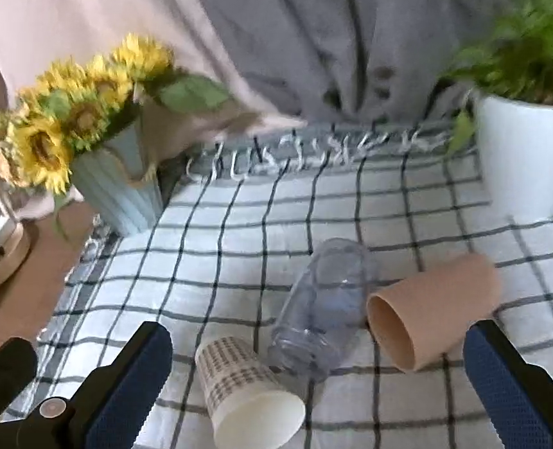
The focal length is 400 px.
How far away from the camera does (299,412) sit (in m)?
0.284

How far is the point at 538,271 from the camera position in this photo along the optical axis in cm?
34.3

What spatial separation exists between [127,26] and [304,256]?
0.427m

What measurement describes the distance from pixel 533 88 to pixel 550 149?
72mm

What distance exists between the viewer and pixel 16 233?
65.1 cm

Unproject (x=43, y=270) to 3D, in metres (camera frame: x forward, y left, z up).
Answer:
(0.588, 0.398, -0.079)

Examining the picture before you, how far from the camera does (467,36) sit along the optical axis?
1.522 feet

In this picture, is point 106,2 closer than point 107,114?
No

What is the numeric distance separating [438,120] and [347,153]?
5.81 inches

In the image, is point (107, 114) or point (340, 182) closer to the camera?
point (107, 114)

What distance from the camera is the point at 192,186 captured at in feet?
2.138

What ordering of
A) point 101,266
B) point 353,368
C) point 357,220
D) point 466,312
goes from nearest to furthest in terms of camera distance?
point 466,312 → point 353,368 → point 357,220 → point 101,266

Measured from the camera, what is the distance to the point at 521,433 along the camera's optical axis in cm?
6.7

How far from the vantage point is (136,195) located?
21.92 inches

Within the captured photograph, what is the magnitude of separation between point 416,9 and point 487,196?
0.827 feet

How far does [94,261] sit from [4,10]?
0.447 metres

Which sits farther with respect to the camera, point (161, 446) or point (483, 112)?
point (483, 112)

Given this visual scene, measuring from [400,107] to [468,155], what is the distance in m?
0.122

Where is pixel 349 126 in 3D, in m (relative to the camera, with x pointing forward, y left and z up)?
(0.584, -0.110, 0.150)

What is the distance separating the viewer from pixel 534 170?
353 millimetres

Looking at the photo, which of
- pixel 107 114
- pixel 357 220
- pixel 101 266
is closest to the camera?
pixel 107 114

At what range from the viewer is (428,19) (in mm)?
422

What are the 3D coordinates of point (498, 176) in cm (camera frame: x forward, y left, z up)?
(39.7, -25.0, 5.5)
